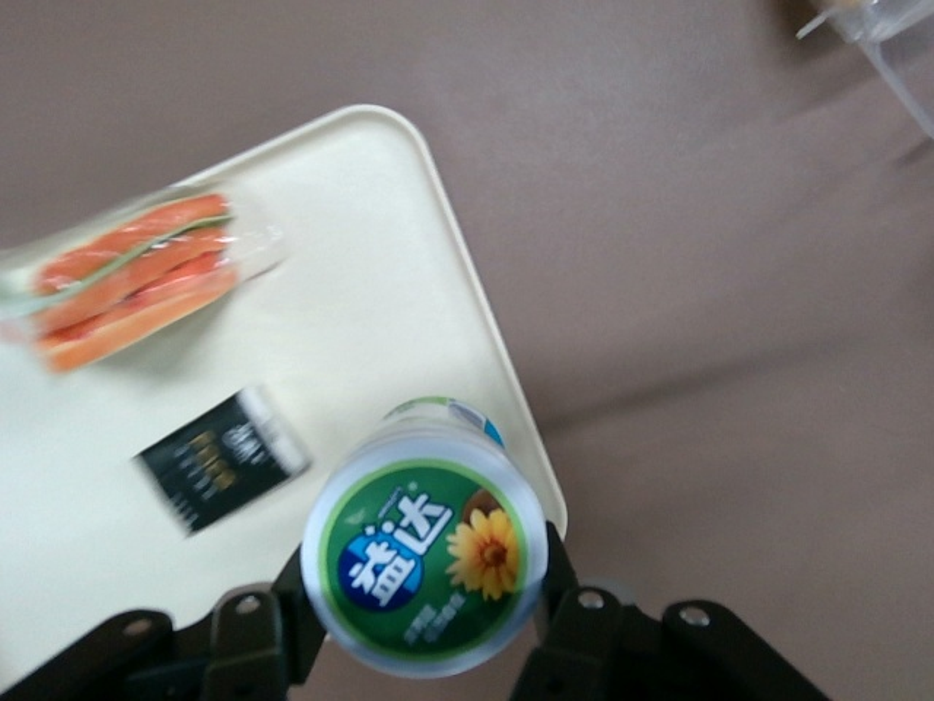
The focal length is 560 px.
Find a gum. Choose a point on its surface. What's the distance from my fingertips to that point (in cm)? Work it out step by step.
Where the fingertips would meet: at (438, 544), depth ≈ 15.5 cm
Gum: at (425, 564), depth ≈ 12.2 cm
Ahead = object depth − fingertip depth = 12.2 − 15.5 = -3.3 cm
Right of the fingertips ≈ -0.1 cm
Down from the fingertips ≈ -0.7 cm
Distance = √(ahead² + right² + down²) = √((-3.3)² + (-0.1)² + (-0.7)²) = 3.4 cm
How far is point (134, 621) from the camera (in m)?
0.10
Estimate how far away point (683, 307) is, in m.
0.30
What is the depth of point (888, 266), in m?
0.29
